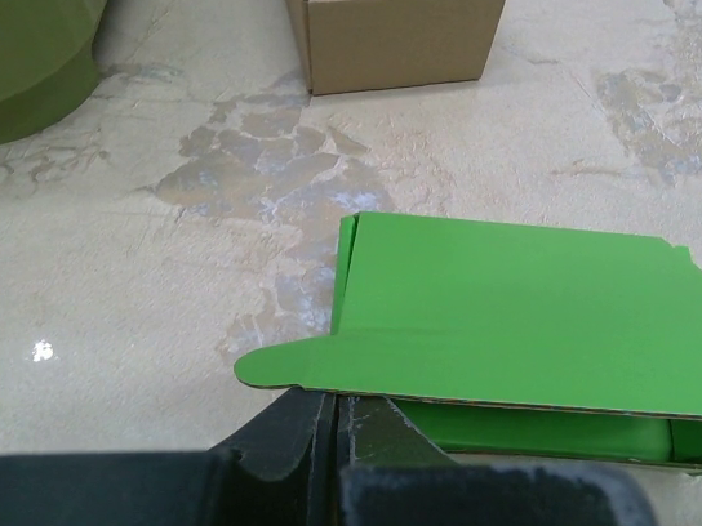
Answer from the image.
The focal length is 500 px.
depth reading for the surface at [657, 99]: 26.4 centimeters
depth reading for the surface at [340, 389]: 10.6 centimeters
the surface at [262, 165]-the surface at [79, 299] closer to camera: the surface at [79, 299]
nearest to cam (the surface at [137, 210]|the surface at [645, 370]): the surface at [645, 370]
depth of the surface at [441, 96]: 26.1 centimeters
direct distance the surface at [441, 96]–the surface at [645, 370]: 18.8 centimeters
